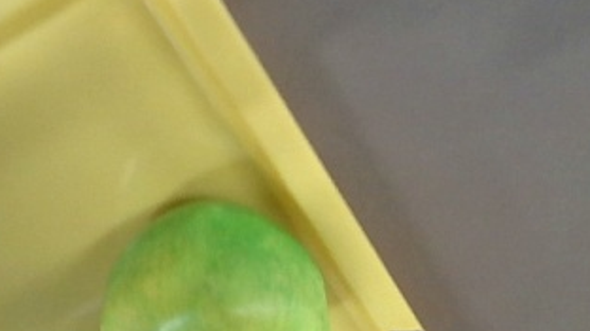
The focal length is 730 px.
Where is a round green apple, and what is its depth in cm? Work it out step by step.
Location: (214, 326)
Endpoints: (101, 326), (328, 326)
Size in pixels = 328 - 101 = 227 px
True size ~ 7.3 cm
Depth = focal length * true size / size in pixels = 730 * 7.3 / 227 = 23.5 cm
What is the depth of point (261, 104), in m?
0.24
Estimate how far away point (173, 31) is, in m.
0.26
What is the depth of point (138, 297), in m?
0.23
